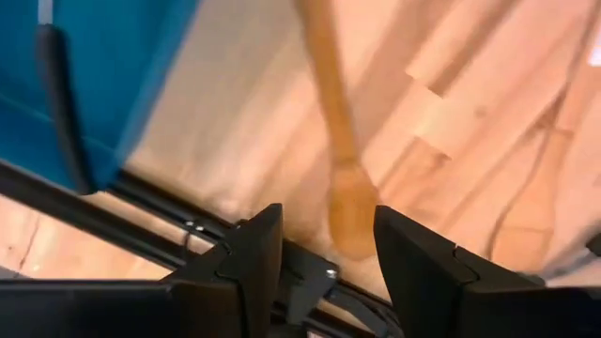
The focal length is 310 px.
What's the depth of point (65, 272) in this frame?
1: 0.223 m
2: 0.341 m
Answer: 2
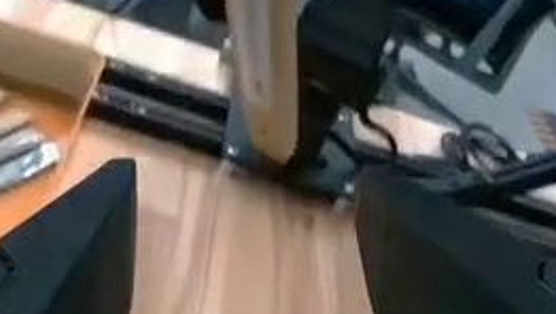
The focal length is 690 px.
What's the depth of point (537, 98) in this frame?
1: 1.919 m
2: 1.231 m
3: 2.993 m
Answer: 3
